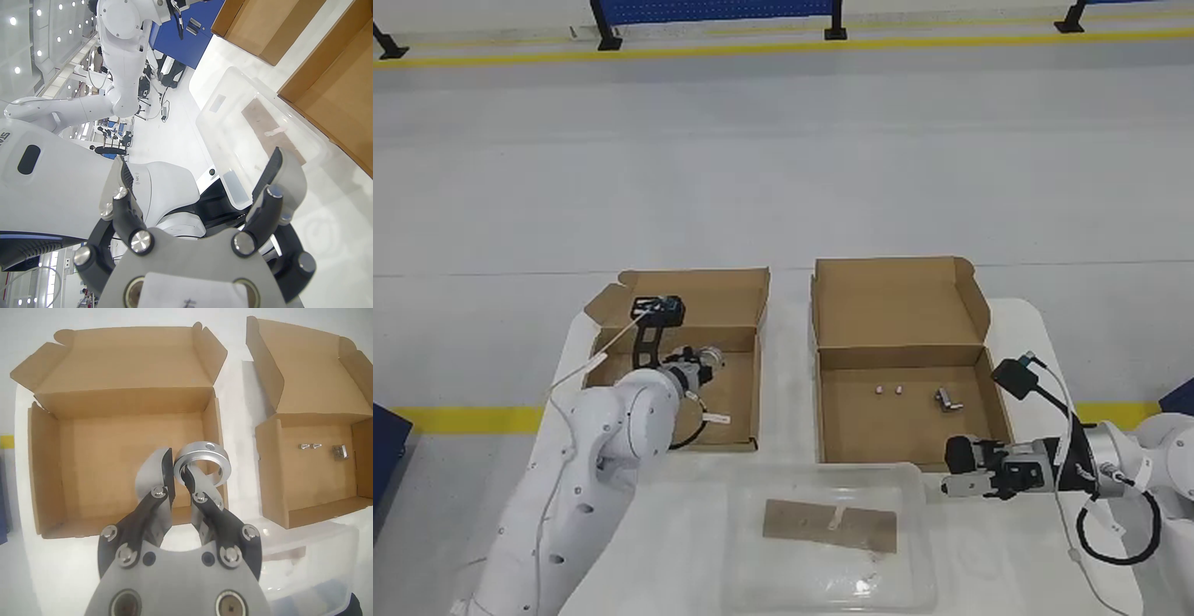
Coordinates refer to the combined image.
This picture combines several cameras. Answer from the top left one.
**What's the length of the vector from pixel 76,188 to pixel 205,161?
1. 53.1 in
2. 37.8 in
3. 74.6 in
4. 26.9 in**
1. 53.1 in

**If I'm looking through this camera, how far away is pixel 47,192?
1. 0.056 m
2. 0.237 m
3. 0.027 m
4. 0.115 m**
2. 0.237 m

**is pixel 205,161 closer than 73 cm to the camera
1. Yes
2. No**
2. No

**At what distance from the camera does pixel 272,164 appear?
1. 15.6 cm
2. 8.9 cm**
2. 8.9 cm

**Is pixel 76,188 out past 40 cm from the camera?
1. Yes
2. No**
2. No

